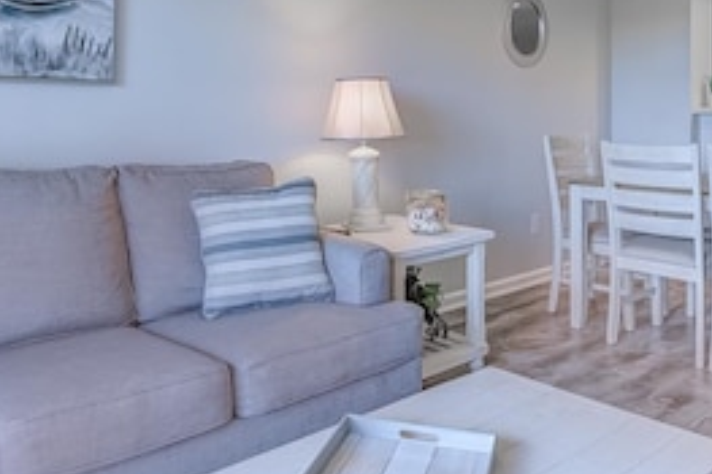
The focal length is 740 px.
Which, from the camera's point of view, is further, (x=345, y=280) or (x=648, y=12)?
(x=648, y=12)

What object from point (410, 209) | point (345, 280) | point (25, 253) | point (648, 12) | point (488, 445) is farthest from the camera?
point (648, 12)

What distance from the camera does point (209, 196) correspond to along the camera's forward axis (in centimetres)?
243

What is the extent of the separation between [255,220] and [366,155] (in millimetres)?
777

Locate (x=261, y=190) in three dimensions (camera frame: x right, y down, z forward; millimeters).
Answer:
(-327, -170, 2543)

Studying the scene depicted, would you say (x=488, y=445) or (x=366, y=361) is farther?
(x=366, y=361)

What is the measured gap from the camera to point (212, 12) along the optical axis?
2.80 m

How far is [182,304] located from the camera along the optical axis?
239 centimetres

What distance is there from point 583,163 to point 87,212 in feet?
8.64

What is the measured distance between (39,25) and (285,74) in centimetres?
105

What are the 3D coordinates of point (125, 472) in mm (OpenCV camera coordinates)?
(-547, 537, 1867)

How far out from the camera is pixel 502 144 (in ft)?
13.6

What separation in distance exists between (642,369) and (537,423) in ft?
5.44

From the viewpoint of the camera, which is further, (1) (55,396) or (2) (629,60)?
(2) (629,60)

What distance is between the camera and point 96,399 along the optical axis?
1.75 metres

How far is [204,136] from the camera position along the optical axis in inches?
113

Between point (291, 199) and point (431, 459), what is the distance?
119 centimetres

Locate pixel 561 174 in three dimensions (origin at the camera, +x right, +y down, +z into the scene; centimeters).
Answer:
(103, -33, 376)

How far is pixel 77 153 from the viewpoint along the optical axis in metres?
2.55

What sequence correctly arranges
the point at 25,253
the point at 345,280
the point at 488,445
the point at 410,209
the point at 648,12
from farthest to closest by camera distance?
the point at 648,12
the point at 410,209
the point at 345,280
the point at 25,253
the point at 488,445

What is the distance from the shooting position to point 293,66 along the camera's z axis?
3108mm

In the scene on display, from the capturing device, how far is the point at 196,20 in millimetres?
2762

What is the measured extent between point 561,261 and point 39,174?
266 centimetres
